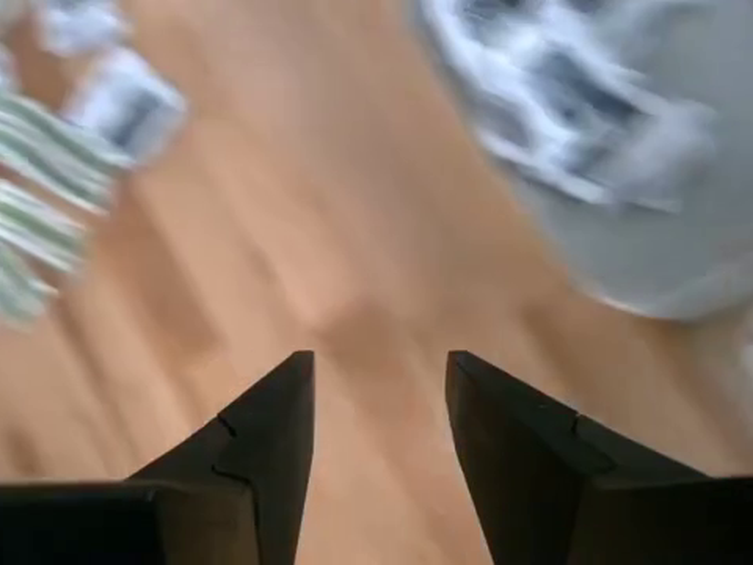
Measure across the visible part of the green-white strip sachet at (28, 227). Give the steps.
Real size ~ 3.2 cm
Edge pixels: (18, 247), (42, 201)
Size in the image = sqrt((42 - 18)**2 + (247 - 201)**2) = 52 px
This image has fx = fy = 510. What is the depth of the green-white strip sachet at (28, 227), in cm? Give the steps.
Depth = focal length * real size / size in the image = 510 * 3.2 / 52 = 31.4 cm
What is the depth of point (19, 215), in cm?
30.2
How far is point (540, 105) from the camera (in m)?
0.212
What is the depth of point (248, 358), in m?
0.270
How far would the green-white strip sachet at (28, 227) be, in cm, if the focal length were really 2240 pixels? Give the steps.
Depth = focal length * real size / size in the image = 2240 * 3.2 / 52 = 137.8 cm
